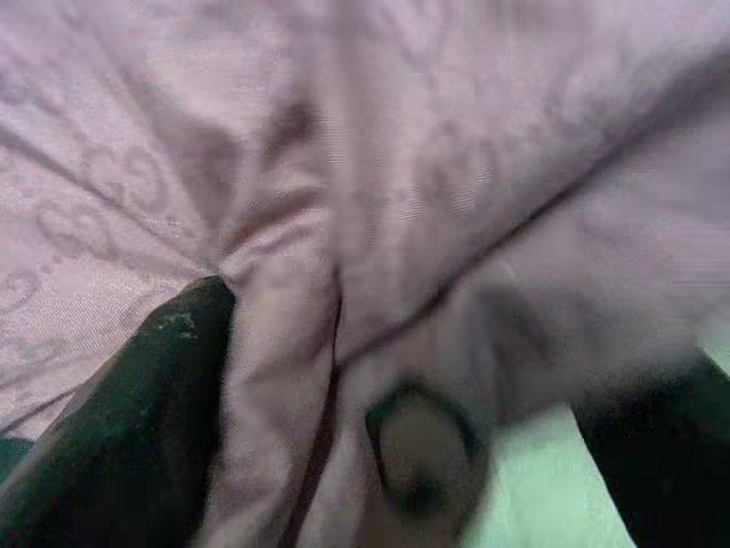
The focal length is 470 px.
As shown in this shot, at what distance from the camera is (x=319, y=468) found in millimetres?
79

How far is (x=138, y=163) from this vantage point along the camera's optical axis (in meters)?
0.088

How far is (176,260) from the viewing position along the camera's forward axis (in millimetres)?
99

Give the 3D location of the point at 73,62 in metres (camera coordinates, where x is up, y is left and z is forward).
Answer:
(0.039, 0.054, 0.085)

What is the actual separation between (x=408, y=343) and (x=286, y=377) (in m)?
0.020

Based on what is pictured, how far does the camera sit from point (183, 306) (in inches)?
2.70

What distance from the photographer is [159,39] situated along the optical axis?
75 millimetres

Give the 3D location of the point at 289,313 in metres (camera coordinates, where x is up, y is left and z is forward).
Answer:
(-0.006, 0.012, 0.070)

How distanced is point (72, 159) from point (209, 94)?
1.61 inches

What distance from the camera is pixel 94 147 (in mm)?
90

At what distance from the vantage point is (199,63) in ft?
0.236

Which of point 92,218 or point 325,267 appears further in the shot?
point 92,218

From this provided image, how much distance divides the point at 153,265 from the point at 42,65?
0.042m

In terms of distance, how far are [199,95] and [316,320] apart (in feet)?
0.130

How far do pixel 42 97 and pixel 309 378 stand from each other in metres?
0.072

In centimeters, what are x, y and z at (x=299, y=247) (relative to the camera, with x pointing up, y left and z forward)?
(0.4, 1.1, 7.2)

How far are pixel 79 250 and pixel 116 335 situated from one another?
20 mm

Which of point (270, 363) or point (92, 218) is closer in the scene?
point (270, 363)

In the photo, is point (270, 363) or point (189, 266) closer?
point (270, 363)

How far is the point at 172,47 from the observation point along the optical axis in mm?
73

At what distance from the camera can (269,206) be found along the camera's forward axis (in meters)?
0.075
